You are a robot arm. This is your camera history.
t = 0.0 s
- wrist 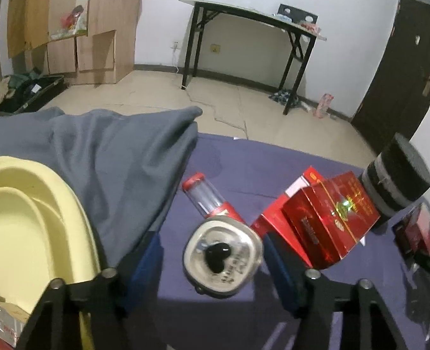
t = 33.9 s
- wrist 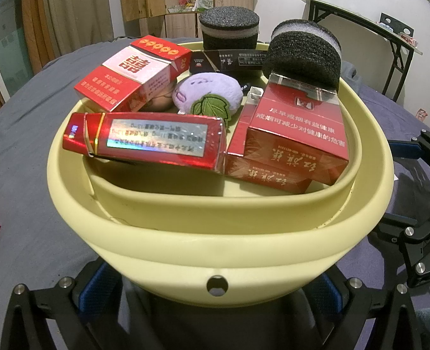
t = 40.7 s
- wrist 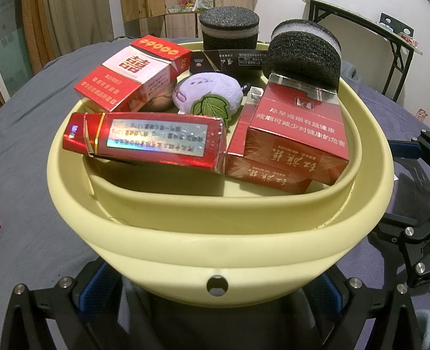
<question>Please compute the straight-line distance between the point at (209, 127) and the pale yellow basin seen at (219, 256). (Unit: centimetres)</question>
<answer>~4.4 cm</answer>
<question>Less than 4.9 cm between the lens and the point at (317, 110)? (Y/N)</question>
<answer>N</answer>
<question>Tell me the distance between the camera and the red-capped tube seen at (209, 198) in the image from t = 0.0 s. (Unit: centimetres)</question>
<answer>I'd estimate 16.3 cm.</answer>
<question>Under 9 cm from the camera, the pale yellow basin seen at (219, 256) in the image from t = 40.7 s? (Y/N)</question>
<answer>Y</answer>
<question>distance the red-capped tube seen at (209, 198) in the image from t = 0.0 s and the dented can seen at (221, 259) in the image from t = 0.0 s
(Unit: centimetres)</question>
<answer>Looks like 6.4 cm.</answer>
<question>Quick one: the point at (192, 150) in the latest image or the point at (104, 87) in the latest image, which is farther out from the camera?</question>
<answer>The point at (104, 87) in the latest image is farther.</answer>
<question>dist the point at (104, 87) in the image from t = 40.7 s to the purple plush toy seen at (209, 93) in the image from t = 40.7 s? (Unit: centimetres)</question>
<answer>Looks like 6.3 cm.</answer>
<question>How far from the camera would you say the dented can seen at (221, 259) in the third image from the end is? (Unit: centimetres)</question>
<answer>It's about 10.7 cm away.</answer>
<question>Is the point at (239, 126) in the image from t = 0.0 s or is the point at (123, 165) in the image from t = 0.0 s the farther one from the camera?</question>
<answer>The point at (239, 126) in the image from t = 0.0 s lies farther out.</answer>
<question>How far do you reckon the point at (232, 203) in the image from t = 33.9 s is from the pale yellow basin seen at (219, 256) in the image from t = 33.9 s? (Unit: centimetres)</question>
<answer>Roughly 2.1 cm in a straight line.</answer>
